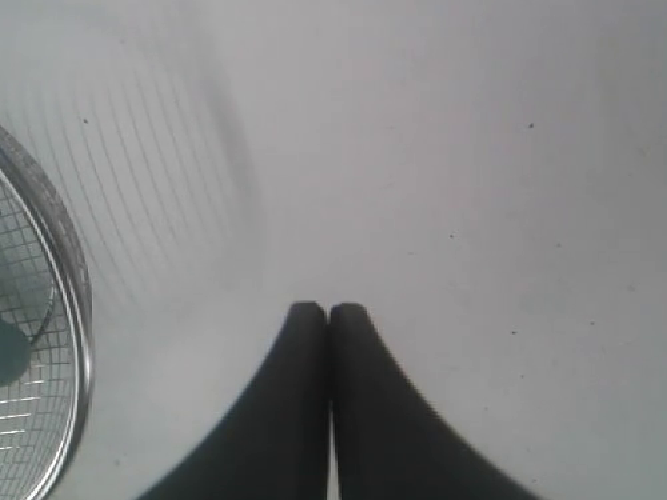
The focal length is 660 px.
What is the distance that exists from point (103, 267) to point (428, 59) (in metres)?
0.149

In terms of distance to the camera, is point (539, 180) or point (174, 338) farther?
point (174, 338)

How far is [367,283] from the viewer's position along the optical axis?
24.4 cm

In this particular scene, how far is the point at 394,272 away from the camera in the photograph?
0.241 metres

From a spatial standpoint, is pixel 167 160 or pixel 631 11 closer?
pixel 631 11

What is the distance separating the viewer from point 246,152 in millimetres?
237

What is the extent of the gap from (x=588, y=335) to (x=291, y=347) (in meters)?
0.166

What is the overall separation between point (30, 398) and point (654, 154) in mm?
261

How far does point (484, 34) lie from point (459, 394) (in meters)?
0.130

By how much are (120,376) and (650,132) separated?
0.219 meters

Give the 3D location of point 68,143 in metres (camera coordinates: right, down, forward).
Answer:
(-0.101, -0.041, 0.247)

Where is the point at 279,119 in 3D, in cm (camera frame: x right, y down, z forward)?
(-1.9, -4.7, 23.1)

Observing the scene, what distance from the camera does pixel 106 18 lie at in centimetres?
23.0

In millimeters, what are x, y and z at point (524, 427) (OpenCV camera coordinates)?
(70, 65, 251)

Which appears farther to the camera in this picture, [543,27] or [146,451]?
[146,451]

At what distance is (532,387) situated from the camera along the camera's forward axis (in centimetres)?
24.5

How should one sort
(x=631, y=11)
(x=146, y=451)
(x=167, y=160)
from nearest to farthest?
(x=631, y=11)
(x=167, y=160)
(x=146, y=451)

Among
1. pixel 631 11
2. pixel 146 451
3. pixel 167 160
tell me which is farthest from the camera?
pixel 146 451

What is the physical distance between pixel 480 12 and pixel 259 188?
9.7cm

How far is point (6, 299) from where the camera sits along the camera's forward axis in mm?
271

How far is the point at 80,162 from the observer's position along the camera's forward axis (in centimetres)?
24.9

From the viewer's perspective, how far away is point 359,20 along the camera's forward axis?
0.216 m

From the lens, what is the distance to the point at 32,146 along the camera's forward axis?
0.250 meters
